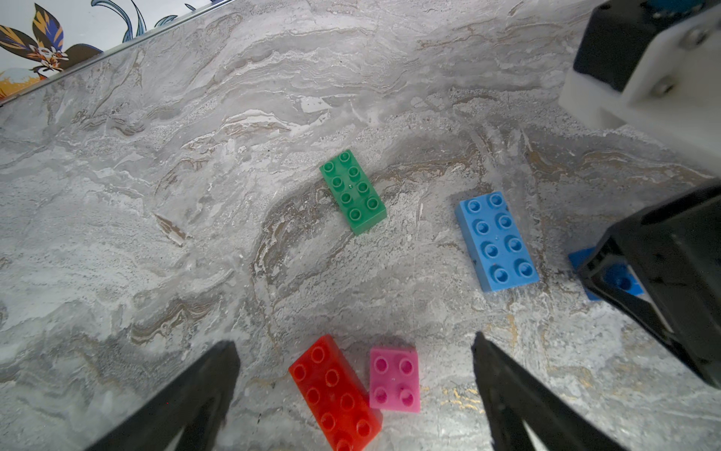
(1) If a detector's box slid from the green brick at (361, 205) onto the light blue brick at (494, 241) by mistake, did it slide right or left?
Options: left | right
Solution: right
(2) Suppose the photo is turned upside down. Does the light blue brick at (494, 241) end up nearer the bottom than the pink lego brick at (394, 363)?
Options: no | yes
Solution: yes
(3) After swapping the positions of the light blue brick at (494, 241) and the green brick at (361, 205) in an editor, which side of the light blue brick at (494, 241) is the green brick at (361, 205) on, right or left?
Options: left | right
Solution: right
